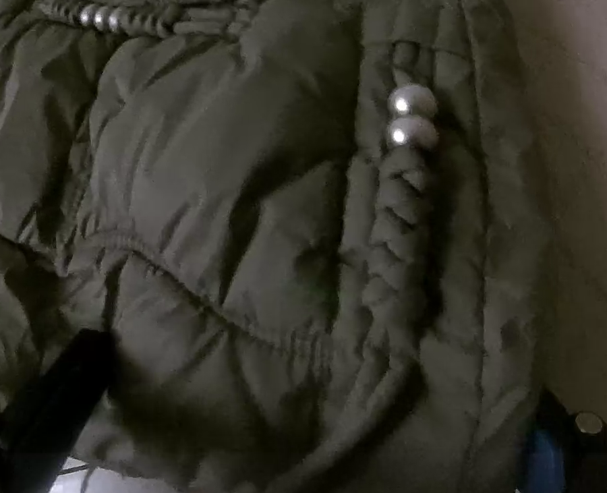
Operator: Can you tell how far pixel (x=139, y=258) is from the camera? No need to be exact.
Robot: 10 cm
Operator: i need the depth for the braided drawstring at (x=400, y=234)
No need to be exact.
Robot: 8 cm
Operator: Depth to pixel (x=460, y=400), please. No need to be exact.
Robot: 8 cm
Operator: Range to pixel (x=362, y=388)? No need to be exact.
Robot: 8 cm
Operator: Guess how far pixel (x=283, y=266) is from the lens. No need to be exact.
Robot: 9 cm
